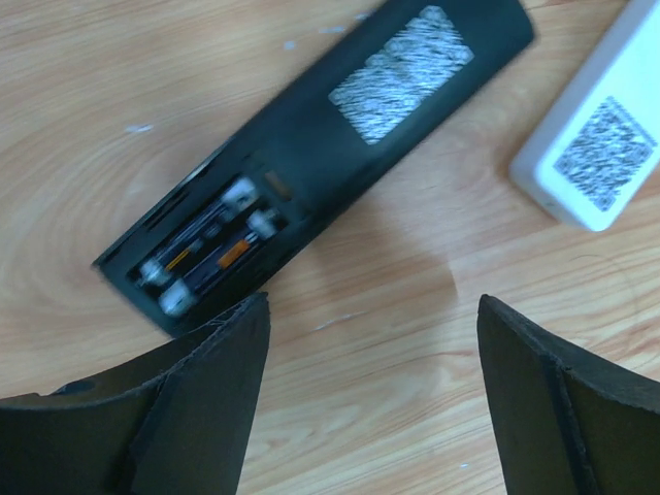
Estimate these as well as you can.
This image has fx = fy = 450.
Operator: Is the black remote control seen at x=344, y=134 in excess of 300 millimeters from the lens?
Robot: no
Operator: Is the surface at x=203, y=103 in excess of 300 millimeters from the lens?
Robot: no
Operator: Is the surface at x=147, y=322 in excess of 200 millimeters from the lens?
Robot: no
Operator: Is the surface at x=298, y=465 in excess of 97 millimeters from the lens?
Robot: yes
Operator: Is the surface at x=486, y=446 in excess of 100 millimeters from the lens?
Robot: yes
